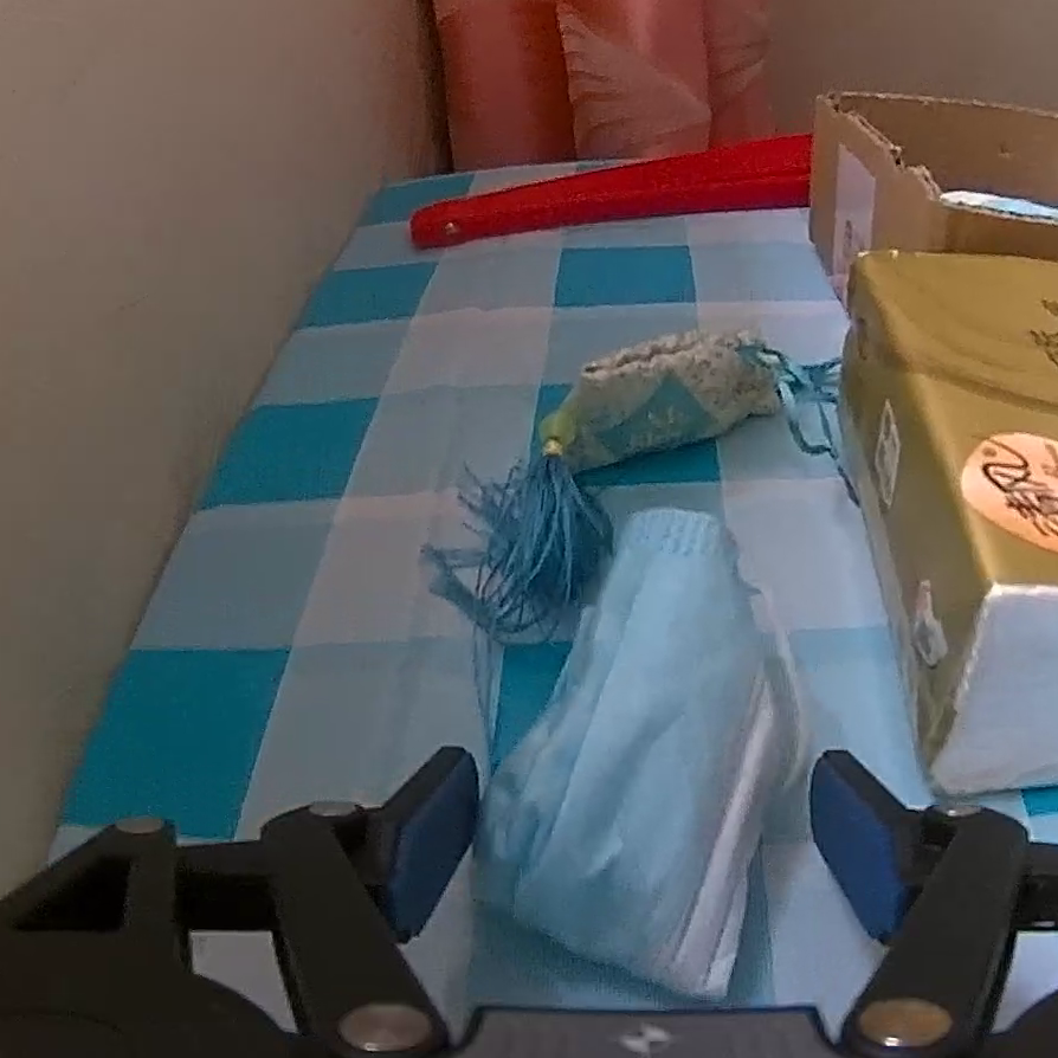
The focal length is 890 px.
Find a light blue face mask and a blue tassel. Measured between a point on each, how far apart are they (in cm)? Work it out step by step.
Light blue face mask: at (618, 829), depth ≈ 13.2 cm
Blue tassel: at (546, 535), depth ≈ 20.6 cm
Difference in the image plane ≈ 5.1 cm
Depth difference = 20.6 − 13.2 = 7.4 cm
Total distance = √(difference in the image plane² + depth difference²) = √(5.1² + 7.4²) = 9.0 cm
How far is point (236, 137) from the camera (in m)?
0.273
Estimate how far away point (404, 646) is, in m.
0.207
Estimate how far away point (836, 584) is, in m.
0.215
